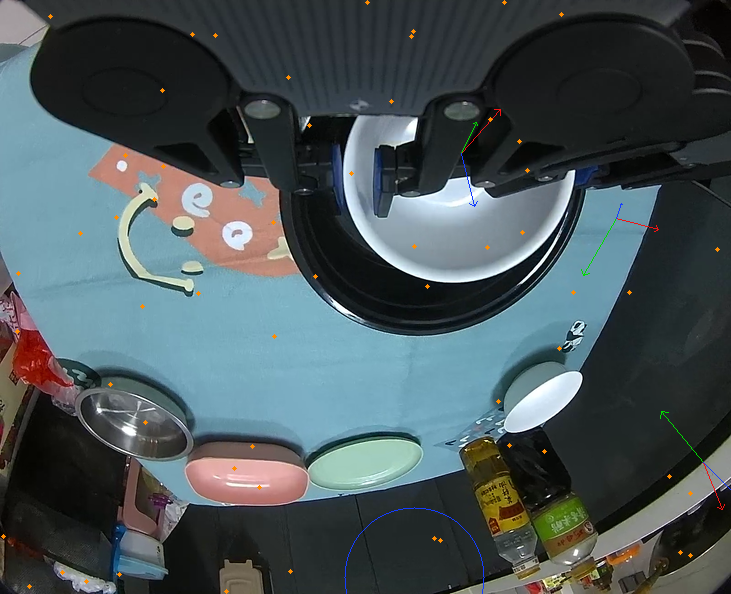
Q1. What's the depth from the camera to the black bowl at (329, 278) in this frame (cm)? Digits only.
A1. 15.3

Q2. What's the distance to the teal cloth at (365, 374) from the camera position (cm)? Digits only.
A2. 28.9

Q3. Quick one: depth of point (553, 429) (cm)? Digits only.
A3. 59.8

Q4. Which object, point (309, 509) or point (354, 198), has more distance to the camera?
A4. point (309, 509)

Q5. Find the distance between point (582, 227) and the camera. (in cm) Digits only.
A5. 24.2

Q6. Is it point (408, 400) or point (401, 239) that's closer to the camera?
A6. point (401, 239)

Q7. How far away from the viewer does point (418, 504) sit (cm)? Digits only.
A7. 133.7

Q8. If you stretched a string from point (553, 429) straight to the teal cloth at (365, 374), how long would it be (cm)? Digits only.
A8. 55.3

